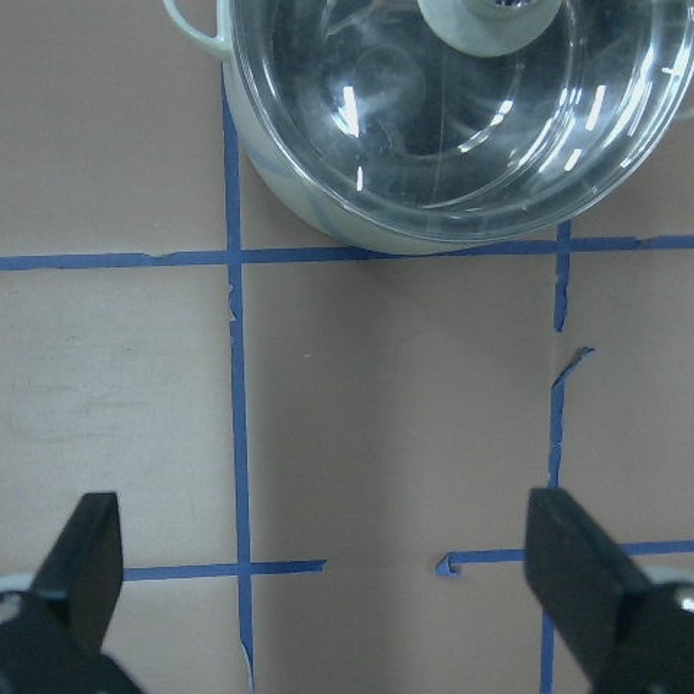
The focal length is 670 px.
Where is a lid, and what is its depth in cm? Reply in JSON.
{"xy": [443, 143], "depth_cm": 41.2}
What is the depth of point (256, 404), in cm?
48.9
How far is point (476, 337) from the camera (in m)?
0.494
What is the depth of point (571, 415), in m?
0.501
